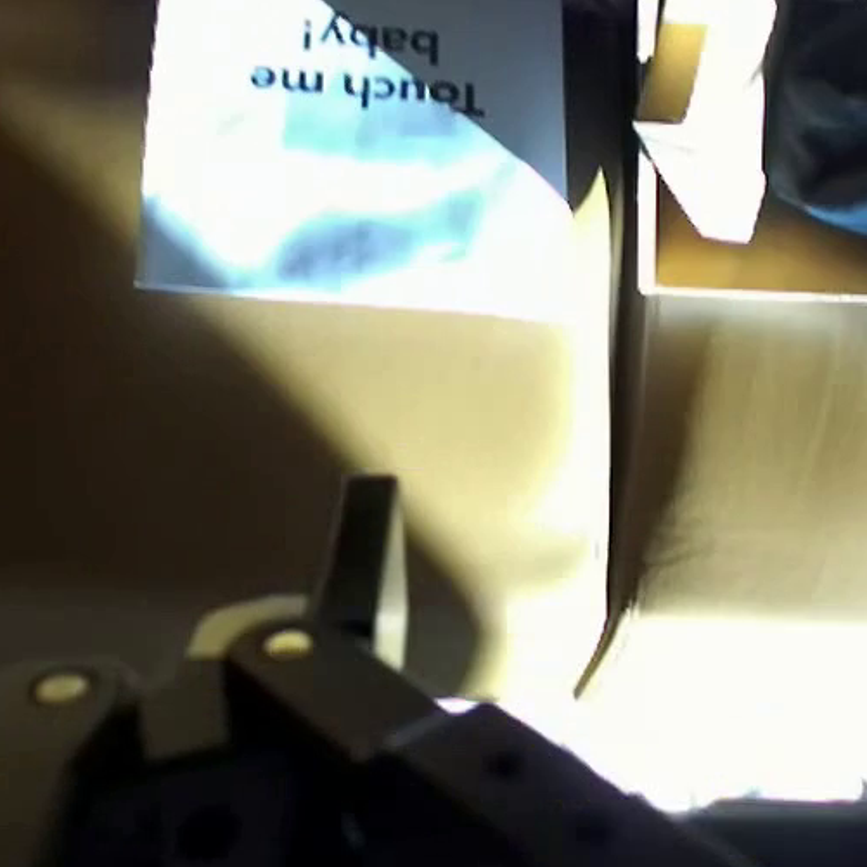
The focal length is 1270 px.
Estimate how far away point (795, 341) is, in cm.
73.5
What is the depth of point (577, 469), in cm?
69.8
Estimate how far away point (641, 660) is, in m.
0.73
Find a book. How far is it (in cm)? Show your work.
Pixel: (357, 144)
Endpoints: (155, 51), (563, 84)
Size in pixels = sqrt((563 - 155)^2 + (84 - 51)^2) = 409 px
Actual size: about 22.7 cm
Depth = focal length * actual size / size in pixels = 1270 * 22.7 / 409 = 70.5 cm
